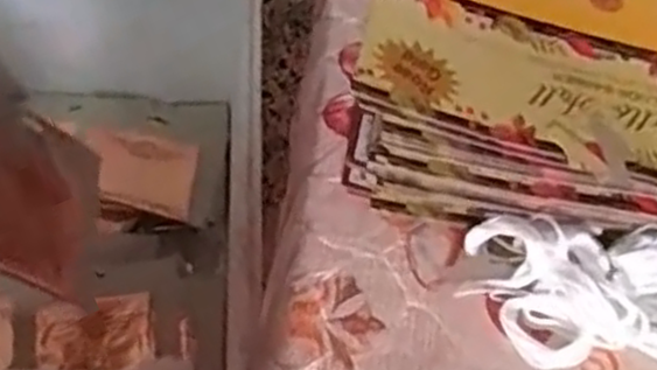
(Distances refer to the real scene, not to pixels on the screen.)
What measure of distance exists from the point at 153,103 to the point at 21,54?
18.8 centimetres

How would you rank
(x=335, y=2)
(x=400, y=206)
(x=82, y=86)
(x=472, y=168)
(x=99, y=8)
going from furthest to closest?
(x=82, y=86) → (x=99, y=8) → (x=335, y=2) → (x=400, y=206) → (x=472, y=168)

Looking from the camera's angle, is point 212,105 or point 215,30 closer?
point 215,30

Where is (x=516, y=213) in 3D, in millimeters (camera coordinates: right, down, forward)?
(71, 11, 329)

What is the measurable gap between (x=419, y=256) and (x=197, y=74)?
695 mm

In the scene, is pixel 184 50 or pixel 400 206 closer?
pixel 400 206

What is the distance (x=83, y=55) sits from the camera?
3.145 ft

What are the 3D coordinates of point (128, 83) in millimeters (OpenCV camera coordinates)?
(-244, -124, 1027)

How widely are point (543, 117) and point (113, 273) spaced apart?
74.1cm

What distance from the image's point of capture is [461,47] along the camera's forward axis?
1.060 ft

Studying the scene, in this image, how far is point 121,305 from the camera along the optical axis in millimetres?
956

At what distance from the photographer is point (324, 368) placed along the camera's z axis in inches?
12.72

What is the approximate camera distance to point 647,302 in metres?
0.341

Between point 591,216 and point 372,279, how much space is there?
85 millimetres

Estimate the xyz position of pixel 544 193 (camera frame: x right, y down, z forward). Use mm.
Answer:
(78, 3, 314)

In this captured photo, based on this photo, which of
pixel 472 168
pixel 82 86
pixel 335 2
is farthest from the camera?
pixel 82 86

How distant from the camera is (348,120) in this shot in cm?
37.1

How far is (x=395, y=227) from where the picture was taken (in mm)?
351

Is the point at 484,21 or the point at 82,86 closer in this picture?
the point at 484,21

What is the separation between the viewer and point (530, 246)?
0.327m

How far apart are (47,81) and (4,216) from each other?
15.85 inches

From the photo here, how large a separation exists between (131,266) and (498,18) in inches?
28.79

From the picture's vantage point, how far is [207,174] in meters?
1.048
